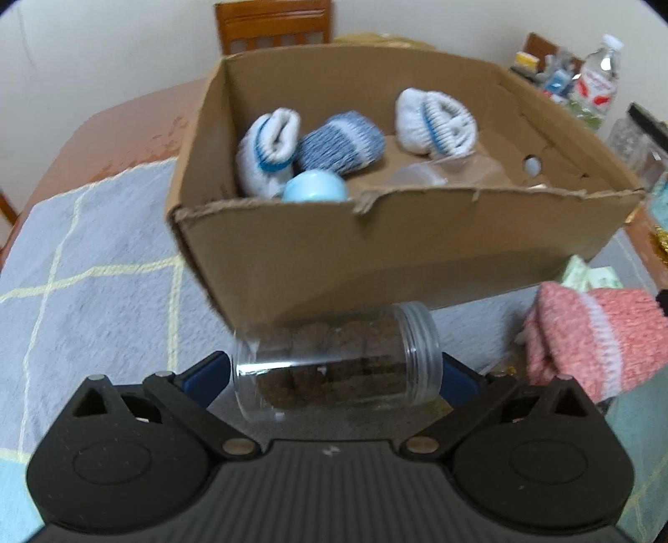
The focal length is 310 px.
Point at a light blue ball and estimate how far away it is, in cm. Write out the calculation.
Location: (314, 185)
Opposite edges: (285, 186), (345, 185)
Apparent size = sqrt((345 - 285)^2 + (186 - 185)^2) = 60 px
Actual size: about 4.1 cm
Distance = focal length * actual size / apparent size = 310 * 4.1 / 60 = 21.2 cm
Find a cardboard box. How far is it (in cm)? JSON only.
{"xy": [267, 262], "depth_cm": 11.7}
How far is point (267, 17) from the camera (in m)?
0.723
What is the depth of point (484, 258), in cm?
14.1
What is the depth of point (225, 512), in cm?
3.9
